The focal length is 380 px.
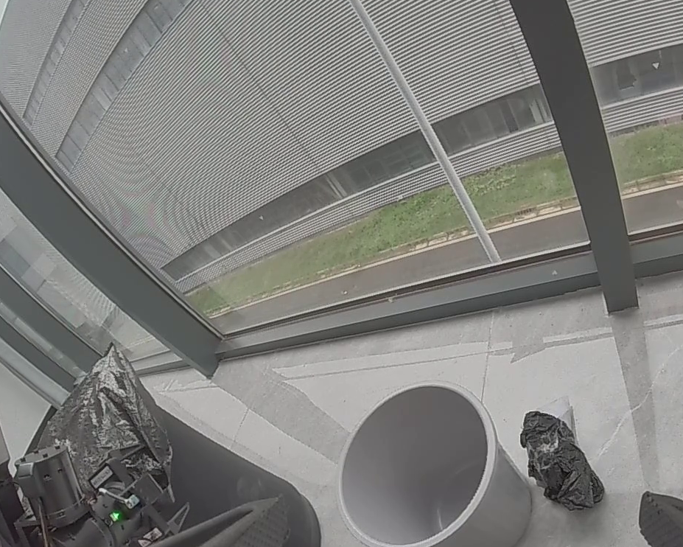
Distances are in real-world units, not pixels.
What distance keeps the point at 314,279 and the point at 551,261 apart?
2.162 feet

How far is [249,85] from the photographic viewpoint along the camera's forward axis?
762 mm

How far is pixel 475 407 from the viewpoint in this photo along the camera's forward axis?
0.417 m

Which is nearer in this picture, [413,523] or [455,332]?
[413,523]

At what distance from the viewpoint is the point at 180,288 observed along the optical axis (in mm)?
1443

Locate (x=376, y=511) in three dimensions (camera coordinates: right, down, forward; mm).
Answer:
(34, 327, 476)

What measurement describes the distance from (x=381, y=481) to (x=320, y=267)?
66.0cm

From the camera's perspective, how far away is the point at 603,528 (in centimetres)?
38.4

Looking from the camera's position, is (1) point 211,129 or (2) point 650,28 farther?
(1) point 211,129

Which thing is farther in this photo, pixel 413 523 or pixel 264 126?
pixel 264 126

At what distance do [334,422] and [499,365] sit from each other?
43.3cm

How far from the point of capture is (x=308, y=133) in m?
0.791

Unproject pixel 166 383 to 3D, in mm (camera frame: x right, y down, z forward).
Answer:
(-879, 514, 1847)

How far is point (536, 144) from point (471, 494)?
2.084 ft

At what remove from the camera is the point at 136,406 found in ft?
1.691

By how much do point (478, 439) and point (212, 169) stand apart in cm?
85.1

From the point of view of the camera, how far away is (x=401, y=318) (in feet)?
3.233

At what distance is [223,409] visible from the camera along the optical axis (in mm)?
1315

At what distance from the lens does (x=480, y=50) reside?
54.9 centimetres

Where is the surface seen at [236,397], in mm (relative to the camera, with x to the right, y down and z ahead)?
(-374, 416, 1310)

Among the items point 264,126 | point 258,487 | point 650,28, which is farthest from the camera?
point 264,126

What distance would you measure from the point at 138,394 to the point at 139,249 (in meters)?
0.947

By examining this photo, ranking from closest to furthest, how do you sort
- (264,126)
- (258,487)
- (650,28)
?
(650,28)
(258,487)
(264,126)
